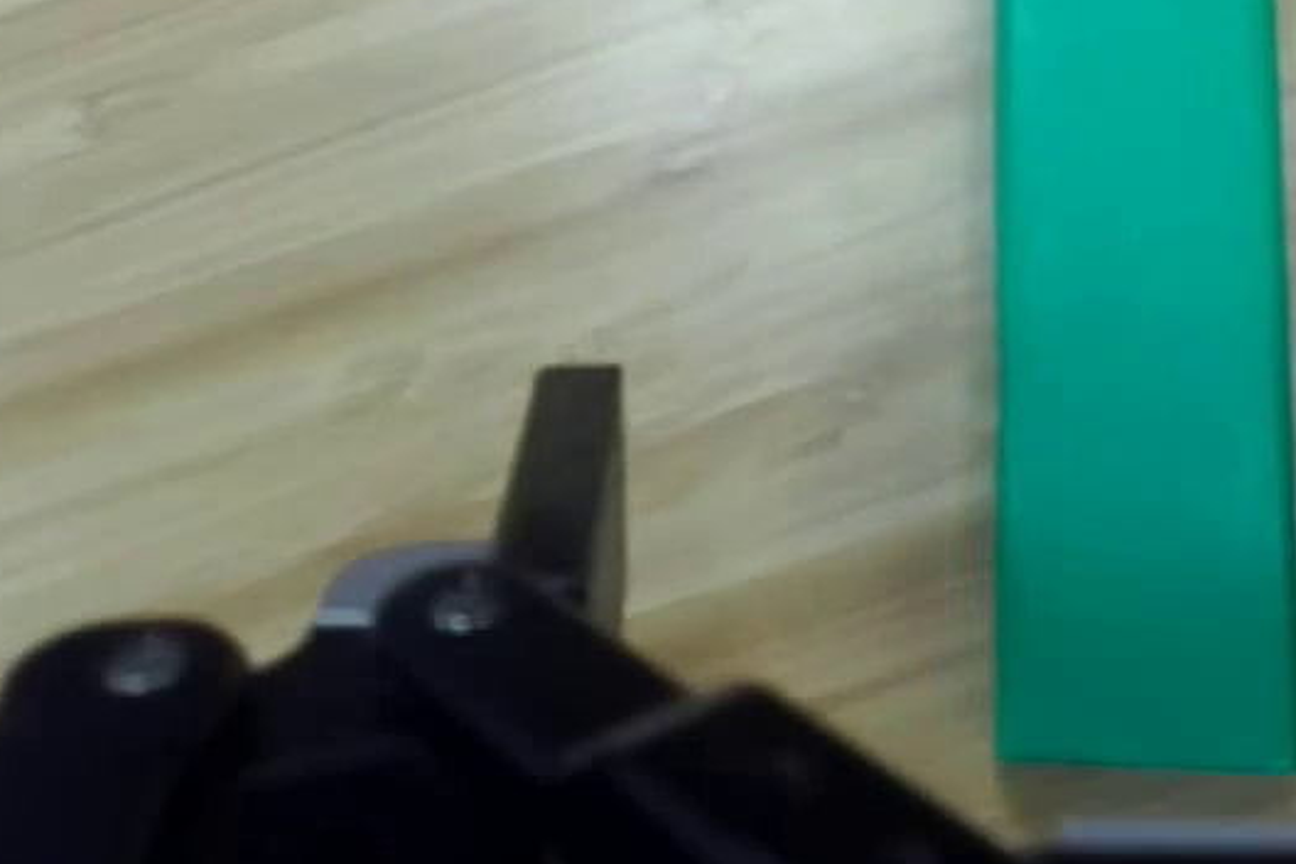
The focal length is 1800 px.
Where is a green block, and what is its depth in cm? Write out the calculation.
Position in the image: (1142, 202)
Edges: (1000, 331), (1287, 331)
Size in pixels = 1287 − 1000 = 287 px
Physical size ≈ 2.9 cm
Distance = focal length × physical size / size in pixels = 1800 × 2.9 / 287 = 18.2 cm
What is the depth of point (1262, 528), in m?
0.175
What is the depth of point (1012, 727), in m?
0.172
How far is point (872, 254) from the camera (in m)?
0.202
